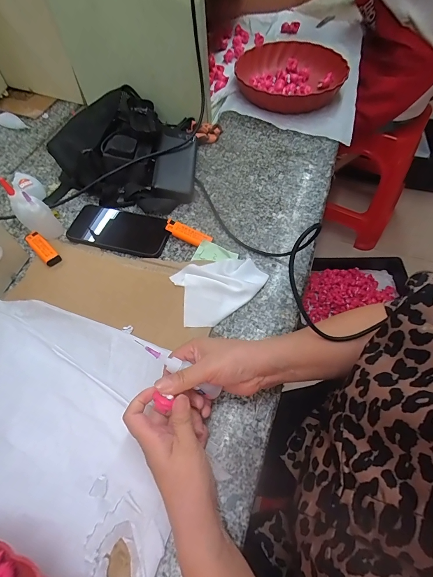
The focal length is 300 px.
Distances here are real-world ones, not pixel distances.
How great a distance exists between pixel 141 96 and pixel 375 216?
3.556ft

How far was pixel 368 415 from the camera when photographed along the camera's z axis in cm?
23.1

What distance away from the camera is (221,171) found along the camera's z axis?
0.59 m

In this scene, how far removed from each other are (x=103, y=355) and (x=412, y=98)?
45.02 inches

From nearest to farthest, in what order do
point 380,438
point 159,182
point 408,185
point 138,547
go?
1. point 380,438
2. point 138,547
3. point 159,182
4. point 408,185

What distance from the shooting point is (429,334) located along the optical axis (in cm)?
23.7

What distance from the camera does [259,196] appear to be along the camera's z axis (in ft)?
1.81

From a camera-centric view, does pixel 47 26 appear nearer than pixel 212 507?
No

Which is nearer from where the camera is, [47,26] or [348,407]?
[348,407]

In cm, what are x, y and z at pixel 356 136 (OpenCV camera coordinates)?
(50.1, -54.4, 108.8)

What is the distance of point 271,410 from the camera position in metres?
0.36

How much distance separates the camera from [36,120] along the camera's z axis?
2.315ft

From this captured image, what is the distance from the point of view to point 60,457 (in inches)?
12.85

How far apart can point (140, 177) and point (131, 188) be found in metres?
0.03

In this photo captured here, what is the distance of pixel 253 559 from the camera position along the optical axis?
0.38m

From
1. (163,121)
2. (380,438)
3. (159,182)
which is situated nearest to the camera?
(380,438)

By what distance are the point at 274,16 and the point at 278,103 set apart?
501mm

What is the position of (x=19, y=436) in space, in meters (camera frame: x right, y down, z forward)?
(-0.218, 0.163, 0.334)

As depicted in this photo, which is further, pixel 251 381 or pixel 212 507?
pixel 251 381

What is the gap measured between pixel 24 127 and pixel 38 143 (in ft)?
0.21

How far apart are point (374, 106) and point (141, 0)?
80.5 cm

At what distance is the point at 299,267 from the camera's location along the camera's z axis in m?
0.47

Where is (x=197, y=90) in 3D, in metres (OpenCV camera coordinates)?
(-0.036, -0.381, 0.584)
